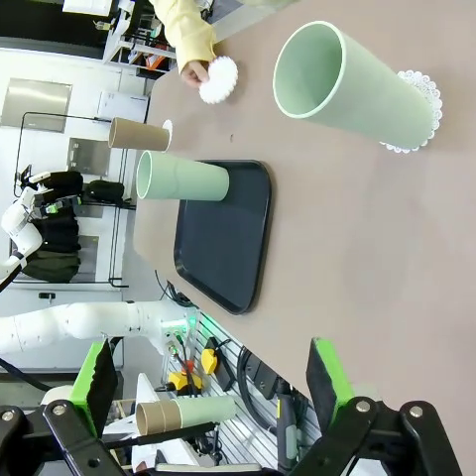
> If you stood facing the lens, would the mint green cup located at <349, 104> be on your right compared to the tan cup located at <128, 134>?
no
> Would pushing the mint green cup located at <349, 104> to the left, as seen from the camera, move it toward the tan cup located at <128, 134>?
yes
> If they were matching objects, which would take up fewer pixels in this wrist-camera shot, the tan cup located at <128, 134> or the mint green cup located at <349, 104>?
the tan cup
